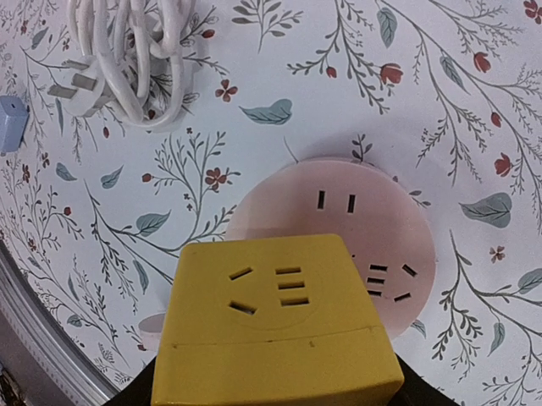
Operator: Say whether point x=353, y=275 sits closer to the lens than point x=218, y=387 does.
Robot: No.
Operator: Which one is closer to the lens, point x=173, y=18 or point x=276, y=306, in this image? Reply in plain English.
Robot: Comparing point x=173, y=18 and point x=276, y=306, the smaller distance from the camera belongs to point x=276, y=306.
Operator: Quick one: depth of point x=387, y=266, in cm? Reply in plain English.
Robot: Looking through the camera, point x=387, y=266 is about 11.6 cm away.
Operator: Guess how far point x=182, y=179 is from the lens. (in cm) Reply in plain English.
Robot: By my estimate, point x=182, y=179 is 16.7 cm from the camera.
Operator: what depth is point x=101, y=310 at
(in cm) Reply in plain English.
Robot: The camera's distance to point x=101, y=310 comes out to 21.5 cm.
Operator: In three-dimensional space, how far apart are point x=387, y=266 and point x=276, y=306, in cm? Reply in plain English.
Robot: The 3D distance between point x=387, y=266 and point x=276, y=306 comes to 6.5 cm.
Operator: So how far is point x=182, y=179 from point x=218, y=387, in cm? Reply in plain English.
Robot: In the real scene, point x=182, y=179 and point x=218, y=387 are separated by 13.3 cm, point to point.
